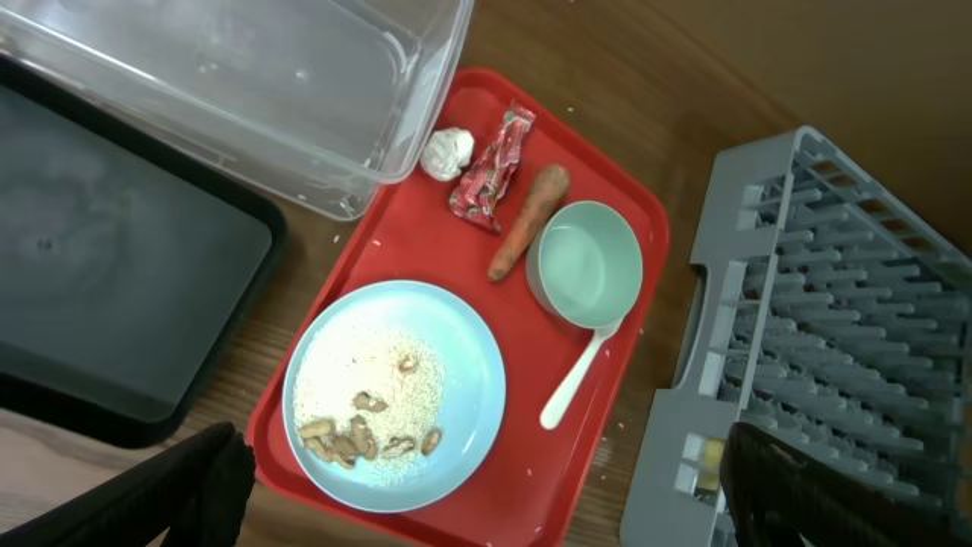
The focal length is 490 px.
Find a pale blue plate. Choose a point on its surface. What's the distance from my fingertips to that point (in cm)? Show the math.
Where the fingertips would meet: at (482, 449), depth: about 9.5 cm
Pale blue plate: at (400, 304), depth: about 41.5 cm
Ahead = object depth - fingertip depth = 41.5 - 9.5 = 32.0 cm
Right of the fingertips: about -7.3 cm
Down from the fingertips: about -0.9 cm
Total distance = sqrt(ahead^2 + right^2 + down^2) = sqrt(32.0^2 + (-7.3)^2 + (-0.9)^2) = 32.8 cm
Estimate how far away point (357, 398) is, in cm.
39.3
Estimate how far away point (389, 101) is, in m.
0.438
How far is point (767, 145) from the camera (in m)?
0.531
